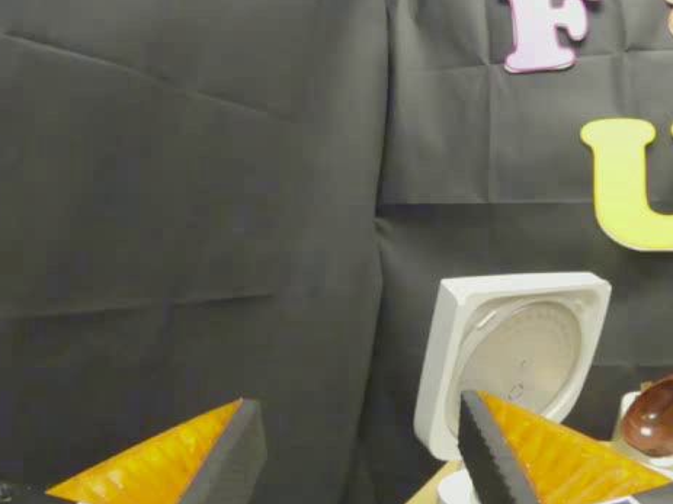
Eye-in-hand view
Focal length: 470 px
Prompt: At what distance from the camera does the spot at pixel [464, 237] appear?
[1] 196.2 centimetres [2] 106.8 centimetres [3] 663.0 centimetres [4] 360.7 centimetres
Response: 2

Prompt: What depth does the camera see the spot at pixel [25, 58] at?
[1] 49.1 centimetres [2] 32.1 centimetres
Response: 1

Prompt: How much distance lies between the spot at pixel [519, 26] and the spot at pixel [231, 26], point to point?
[1] 108.9 centimetres [2] 76.4 centimetres
Response: 2

Prompt: What distance is the spot at pixel [231, 26] from the camera at?
[1] 56.7 centimetres [2] 80.1 centimetres
Response: 2

Prompt: I'd like to know the distance between the spot at pixel [25, 58] and the spot at pixel [464, 237].
[1] 37.1 centimetres [2] 158.8 centimetres [3] 97.8 centimetres [4] 60.2 centimetres
Response: 3

Prompt: Of the spot at pixel [601, 225] and the spot at pixel [103, 93], which is a longer way from the camera?
[1] the spot at pixel [103, 93] [2] the spot at pixel [601, 225]
Response: 2

Prompt: Please compute the straight-line distance between the spot at pixel [601, 225] and the spot at pixel [103, 93].
[1] 27.4 centimetres [2] 52.4 centimetres [3] 100.2 centimetres
Response: 3

